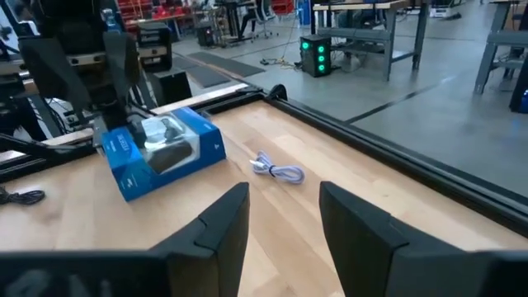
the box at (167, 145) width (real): 0.179 m.
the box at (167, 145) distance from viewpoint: 0.450 m.
